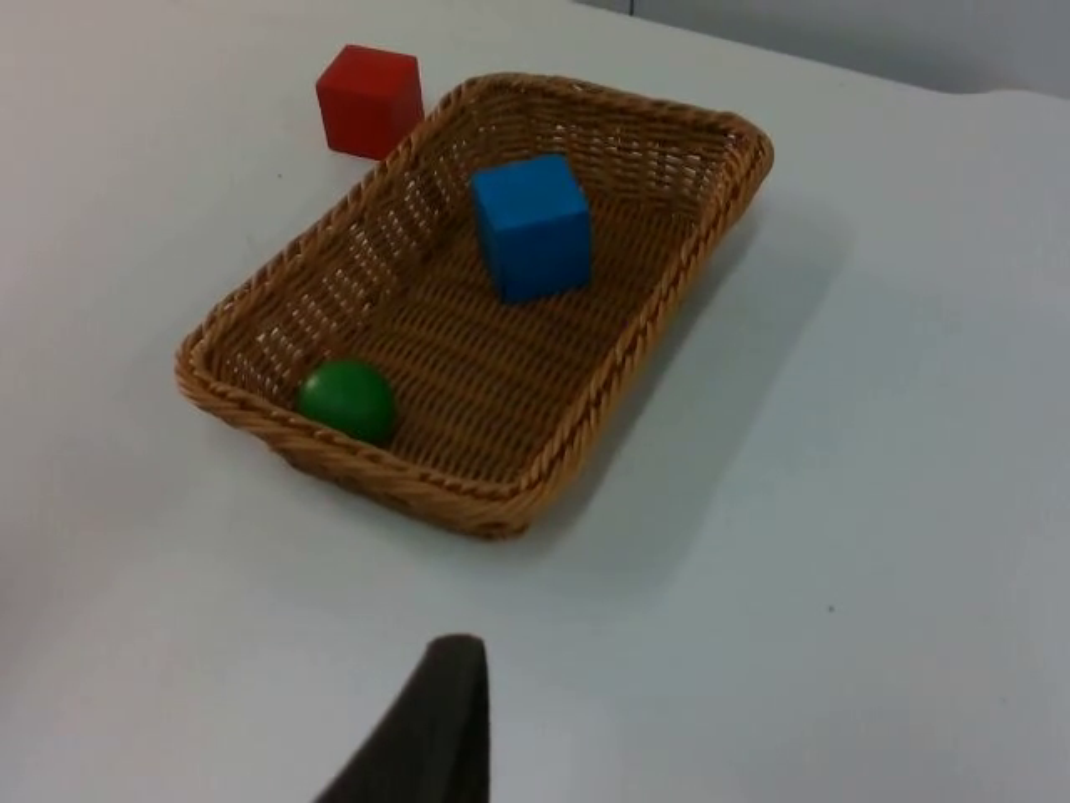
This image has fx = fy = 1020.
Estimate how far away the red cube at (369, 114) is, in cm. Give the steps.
Actual span ~ 6.5 cm
Opposite edges: (369, 49), (369, 156)
Span in pixels = 156 - 49 = 107 px
Distance = focal length * actual span / span in pixels = 1020 * 6.5 / 107 = 62.0 cm
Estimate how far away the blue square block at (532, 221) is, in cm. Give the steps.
Actual span ~ 6.9 cm
Opposite edges: (519, 162), (549, 293)
Span in pixels = sqrt((549 - 519)**2 + (293 - 162)**2) = 134 px
Distance = focal length * actual span / span in pixels = 1020 * 6.9 / 134 = 52.5 cm
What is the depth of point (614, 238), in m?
0.576
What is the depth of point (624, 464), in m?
0.491
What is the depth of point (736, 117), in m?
0.555
